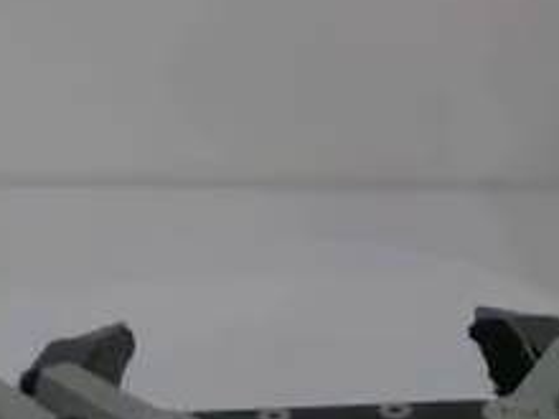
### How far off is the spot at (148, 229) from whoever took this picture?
510 millimeters

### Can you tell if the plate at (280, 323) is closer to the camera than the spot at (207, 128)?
yes

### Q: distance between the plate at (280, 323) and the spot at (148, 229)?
167 millimeters

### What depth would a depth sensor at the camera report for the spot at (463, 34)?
537 millimeters

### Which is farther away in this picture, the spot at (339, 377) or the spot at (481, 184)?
the spot at (481, 184)

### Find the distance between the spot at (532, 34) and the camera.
535 millimeters

